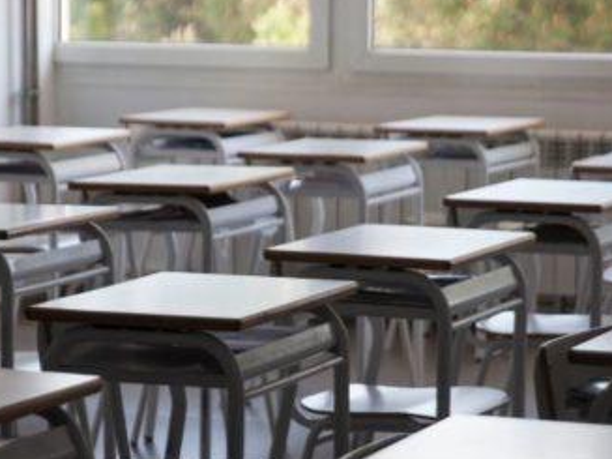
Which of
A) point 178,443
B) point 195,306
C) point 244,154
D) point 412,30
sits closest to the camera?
point 195,306

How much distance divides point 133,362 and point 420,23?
17.6ft

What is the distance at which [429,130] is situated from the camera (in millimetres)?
7629

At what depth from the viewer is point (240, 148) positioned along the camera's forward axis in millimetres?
7452

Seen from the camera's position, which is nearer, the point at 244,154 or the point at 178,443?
the point at 178,443

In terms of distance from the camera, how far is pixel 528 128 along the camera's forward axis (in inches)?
313

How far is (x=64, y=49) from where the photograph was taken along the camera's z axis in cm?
917

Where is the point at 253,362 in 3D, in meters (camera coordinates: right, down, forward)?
(-0.09, 0.23, 3.49)

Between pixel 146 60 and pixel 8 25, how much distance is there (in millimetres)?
634

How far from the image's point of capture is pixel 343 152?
6.85 m

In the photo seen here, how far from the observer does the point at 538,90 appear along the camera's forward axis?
8455 mm

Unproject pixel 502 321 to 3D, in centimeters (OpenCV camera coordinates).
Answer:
(53, 25, 551)

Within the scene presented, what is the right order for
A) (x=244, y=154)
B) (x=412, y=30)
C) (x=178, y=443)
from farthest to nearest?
(x=412, y=30) > (x=244, y=154) > (x=178, y=443)

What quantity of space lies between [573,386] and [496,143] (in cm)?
484

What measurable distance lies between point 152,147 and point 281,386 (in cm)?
420

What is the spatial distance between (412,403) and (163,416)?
7.54ft

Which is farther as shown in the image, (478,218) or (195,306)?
(478,218)

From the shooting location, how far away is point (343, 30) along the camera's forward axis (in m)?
8.80

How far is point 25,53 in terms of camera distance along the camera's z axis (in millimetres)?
9016

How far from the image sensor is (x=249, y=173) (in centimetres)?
608

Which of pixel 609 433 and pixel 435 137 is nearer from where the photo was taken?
pixel 609 433

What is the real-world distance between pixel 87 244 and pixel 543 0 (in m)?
3.90

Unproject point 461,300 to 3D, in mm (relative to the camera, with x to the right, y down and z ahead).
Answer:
(323, 148, 4258)
